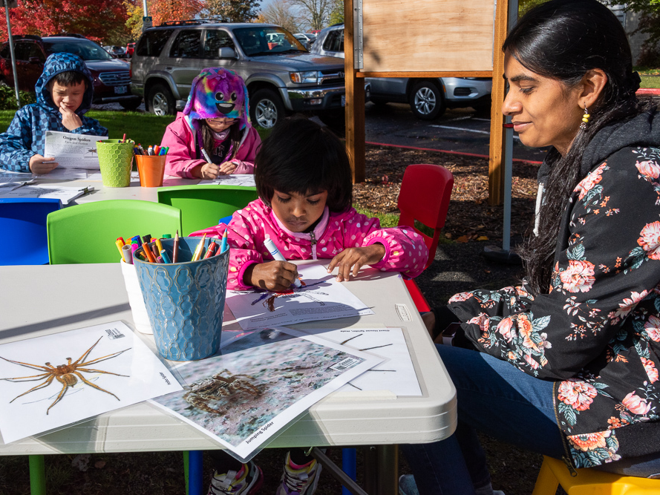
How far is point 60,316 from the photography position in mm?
1461

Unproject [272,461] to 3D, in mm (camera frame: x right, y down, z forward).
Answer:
(-238, 895, 2458)

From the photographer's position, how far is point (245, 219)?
2037mm

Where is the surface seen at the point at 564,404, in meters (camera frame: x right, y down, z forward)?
(0.57, 0.38, 1.41)

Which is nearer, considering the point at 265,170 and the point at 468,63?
the point at 265,170

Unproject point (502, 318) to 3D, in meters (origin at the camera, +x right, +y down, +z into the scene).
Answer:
(0.47, 0.20, 1.61)

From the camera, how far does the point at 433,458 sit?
4.88ft

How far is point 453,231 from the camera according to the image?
536cm

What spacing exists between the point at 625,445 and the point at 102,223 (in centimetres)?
183

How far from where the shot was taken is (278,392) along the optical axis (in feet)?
3.52

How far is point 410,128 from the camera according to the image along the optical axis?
10835mm

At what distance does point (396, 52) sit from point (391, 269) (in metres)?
4.40

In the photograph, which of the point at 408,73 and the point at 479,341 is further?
the point at 408,73

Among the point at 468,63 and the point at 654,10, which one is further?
the point at 654,10

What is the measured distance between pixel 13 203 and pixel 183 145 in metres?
1.31

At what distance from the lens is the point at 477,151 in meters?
8.63

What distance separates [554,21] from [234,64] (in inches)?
363

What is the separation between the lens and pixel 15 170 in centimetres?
322

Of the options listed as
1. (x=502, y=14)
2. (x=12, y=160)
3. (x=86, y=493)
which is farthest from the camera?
(x=502, y=14)

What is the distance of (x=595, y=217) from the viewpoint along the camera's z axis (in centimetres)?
130

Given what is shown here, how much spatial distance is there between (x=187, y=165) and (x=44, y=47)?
12.4m

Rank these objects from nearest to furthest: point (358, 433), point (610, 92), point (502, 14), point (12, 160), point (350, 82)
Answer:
point (358, 433) → point (610, 92) → point (12, 160) → point (502, 14) → point (350, 82)

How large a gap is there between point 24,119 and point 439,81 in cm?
874
